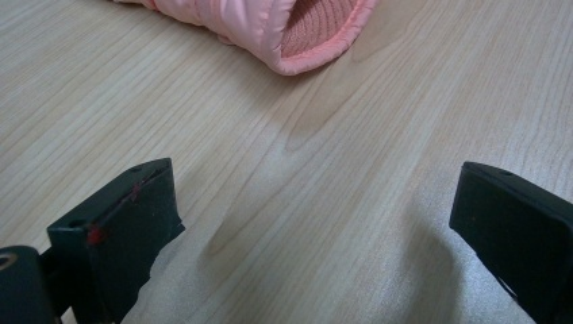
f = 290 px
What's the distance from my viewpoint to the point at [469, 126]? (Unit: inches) 4.8 in
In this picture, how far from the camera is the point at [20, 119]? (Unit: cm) 14.8 cm
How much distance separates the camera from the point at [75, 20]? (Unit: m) 0.185 m
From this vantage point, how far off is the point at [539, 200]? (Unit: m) 0.062 m
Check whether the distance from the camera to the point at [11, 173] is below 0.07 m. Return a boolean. false
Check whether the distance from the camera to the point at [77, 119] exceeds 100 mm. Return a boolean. true
